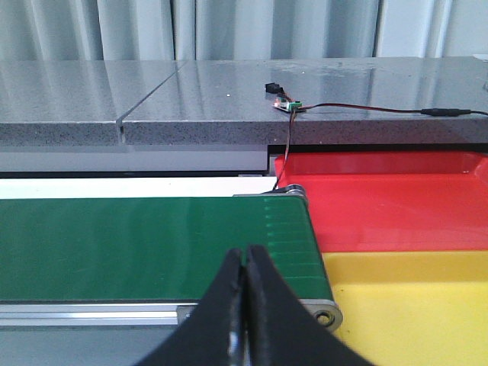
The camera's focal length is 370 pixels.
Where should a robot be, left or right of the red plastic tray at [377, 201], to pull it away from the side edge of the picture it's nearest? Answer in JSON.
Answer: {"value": "left"}
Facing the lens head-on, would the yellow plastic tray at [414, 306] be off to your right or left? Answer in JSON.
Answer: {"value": "left"}
